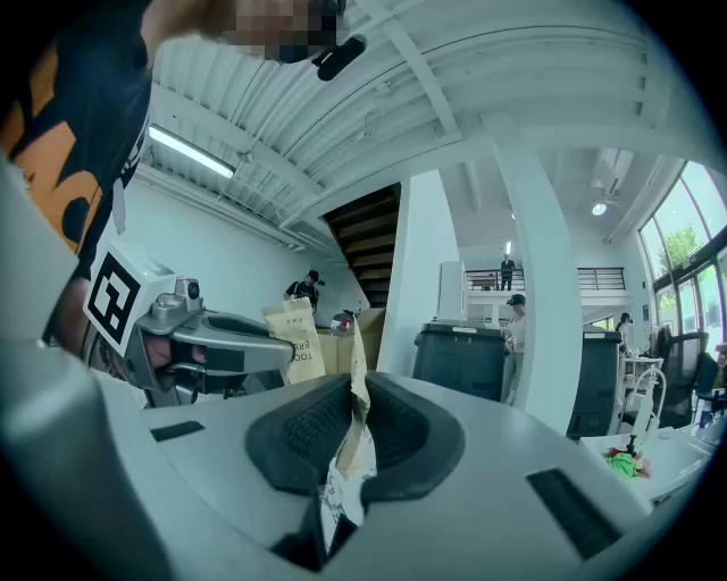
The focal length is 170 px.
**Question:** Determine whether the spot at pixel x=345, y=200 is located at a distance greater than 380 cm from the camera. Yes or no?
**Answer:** No.

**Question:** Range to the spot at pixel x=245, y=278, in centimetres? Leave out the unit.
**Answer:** 304.0

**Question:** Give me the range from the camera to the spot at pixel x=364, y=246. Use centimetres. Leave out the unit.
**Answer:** 267.9

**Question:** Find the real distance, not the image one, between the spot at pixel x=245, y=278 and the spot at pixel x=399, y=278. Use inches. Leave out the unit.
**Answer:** 124.2

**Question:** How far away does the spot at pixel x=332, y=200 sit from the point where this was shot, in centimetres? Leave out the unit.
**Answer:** 204.8

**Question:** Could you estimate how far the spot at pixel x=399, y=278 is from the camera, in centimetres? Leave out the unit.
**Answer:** 125.3

